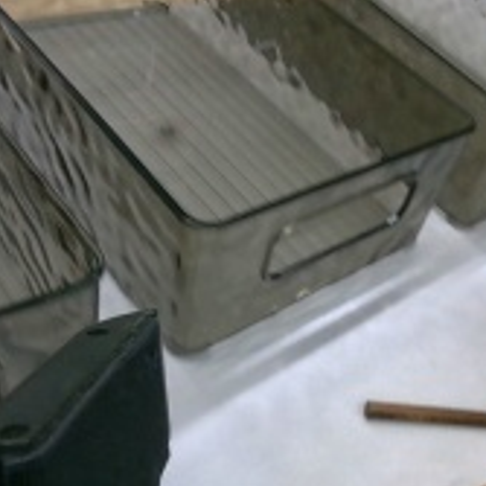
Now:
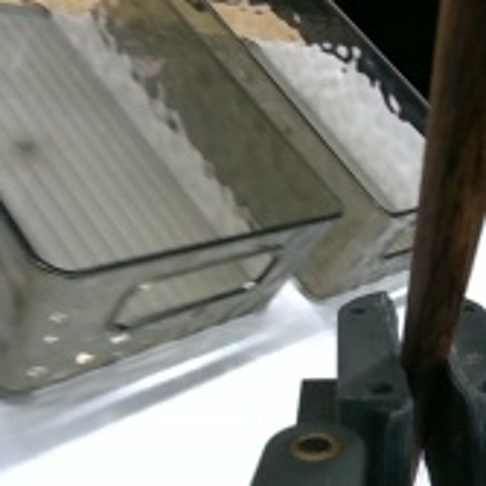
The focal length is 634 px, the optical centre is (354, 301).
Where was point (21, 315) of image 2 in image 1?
[183, 275]
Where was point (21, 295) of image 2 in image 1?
[179, 256]
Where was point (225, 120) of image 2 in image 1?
[342, 64]
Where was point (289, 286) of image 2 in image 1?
[434, 216]
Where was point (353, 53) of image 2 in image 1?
out of view
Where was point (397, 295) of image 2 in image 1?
out of view
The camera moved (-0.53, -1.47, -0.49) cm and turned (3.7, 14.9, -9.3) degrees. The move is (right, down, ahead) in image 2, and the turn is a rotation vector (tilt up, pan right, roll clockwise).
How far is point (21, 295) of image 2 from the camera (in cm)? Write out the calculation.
In image 1: (179, 256)
Lens distortion: small
Without the rotation = (179, 256) rotated by (-3.7, -14.9, 9.3) degrees = (-7, 249)
Shift in y = 249 - 295 = -46 px
Pixels from centre = 249 - 301 = -52 px
Depth = (focal length * move down - pixels from centre * move ahead) / shift = (634 * (-1.47) - (-52) * (-0.49)) / (-46) = (-931.98 - 25.48) / (-46) = -957.46 / (-46) = 20.8 cm
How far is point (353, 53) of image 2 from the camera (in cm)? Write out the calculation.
In image 1: out of view, so can't triangulate
Depth: about 49.3 cm
